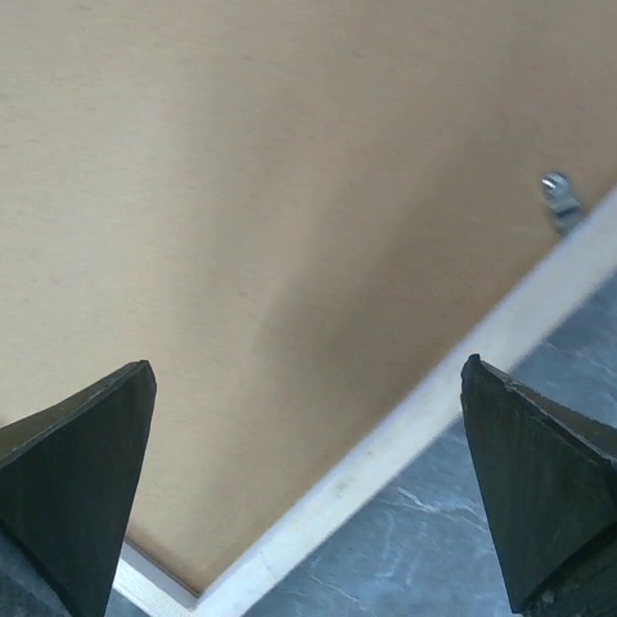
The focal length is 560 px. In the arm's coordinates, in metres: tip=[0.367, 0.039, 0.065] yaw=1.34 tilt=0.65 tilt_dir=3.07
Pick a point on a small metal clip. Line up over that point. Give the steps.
Small metal clip: at (558, 193)
Where the gripper would land: (324, 321)
Error right in the picture ≈ 0.076 m
Error up in the picture ≈ 0.045 m
Picture right, in the arm's axes = (cos(yaw), sin(yaw)) = (cos(1.34), sin(1.34)) = (0.229, 0.973)
Picture up, in the arm's axes = (-sin(yaw), cos(yaw)) = (-0.973, 0.229)
Move = error right * picture right + error up * picture up = 0.076 * (0.229, 0.973) + 0.045 * (-0.973, 0.229) = (-0.026, 0.084) m
New position = tip + move = (0.367, 0.039) + (-0.026, 0.084) = (0.341, 0.123) m
Length of the move = sqrt((-0.026)^2 + 0.084^2) = 0.088 m
Lined up to begin with (within 0.02 m)? 0.088 >= 0.02, so no
